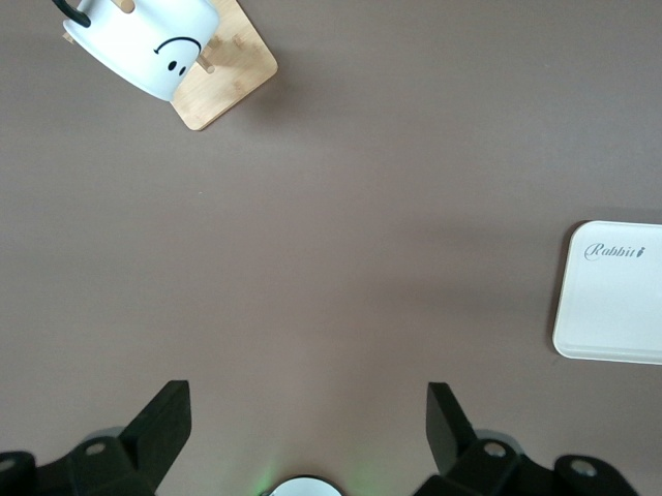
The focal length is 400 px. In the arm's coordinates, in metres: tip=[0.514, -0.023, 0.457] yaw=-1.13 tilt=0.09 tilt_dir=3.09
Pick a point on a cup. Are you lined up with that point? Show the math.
Cup: at (152, 43)
Spot straight below the gripper: (341, 241)
Offset right in the picture ≈ -0.136 m
Offset up in the picture ≈ 0.199 m
Picture right, in the arm's axes = (cos(yaw), sin(yaw)) = (cos(-1.13), sin(-1.13)) = (0.427, -0.904)
Picture up, in the arm's axes = (-sin(yaw), cos(yaw)) = (0.904, 0.427)
Move = offset right · picture right + offset up · picture up = -0.136 · (0.427, -0.904) + 0.199 · (0.904, 0.427) = (0.122, 0.208) m
New position = tip + move = (0.514, -0.023) + (0.122, 0.208) = (0.636, 0.185) m
Distance to move = √(0.122² + 0.208²) = 0.241 m
Lined up (within 0.02 m)? 0.241 ≥ 0.02, so no
